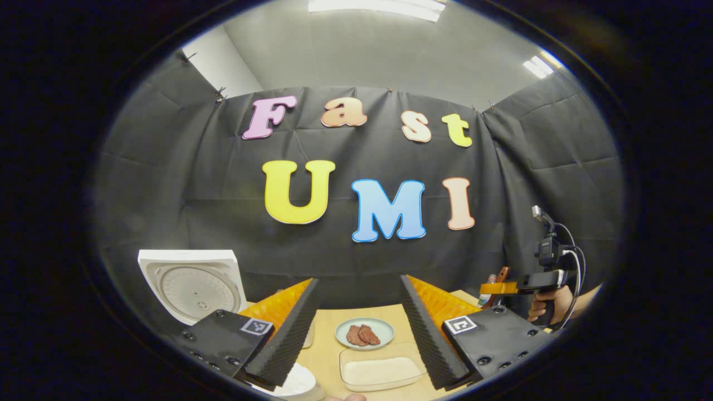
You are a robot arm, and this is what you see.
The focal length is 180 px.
The pale green plate at pixel (364, 333) — depth? Use meters. A rough figure will do. Reply in plain English.
=> In this image, the depth of the pale green plate at pixel (364, 333) is roughly 0.48 m.
Order the point at (397, 332) and the point at (317, 133) by distance to the camera: which is closest? Reply in plain English.
=> Of the point at (397, 332) and the point at (317, 133), nearest the camera position is the point at (397, 332).
Which is farther out, the point at (401, 240) or the point at (385, 74)? Reply in plain English.
=> Between the point at (401, 240) and the point at (385, 74), the object deeper in the scene is the point at (385, 74).
